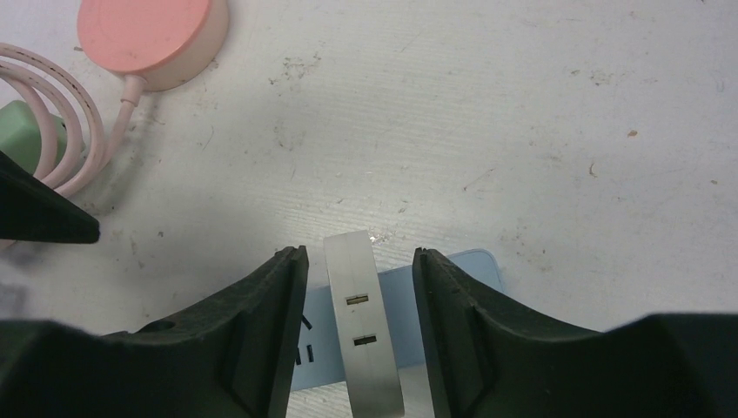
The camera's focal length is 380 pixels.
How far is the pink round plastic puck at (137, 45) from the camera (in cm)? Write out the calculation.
True size ≈ 9.3 cm
Edges: (81, 45), (221, 45)
Size in the image = 221 - 81 = 140 px
Distance = focal length * true size / size in the image = 380 * 9.3 / 140 = 25.2 cm
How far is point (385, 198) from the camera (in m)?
0.216
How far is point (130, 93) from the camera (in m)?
0.247
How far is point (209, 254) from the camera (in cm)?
23.0
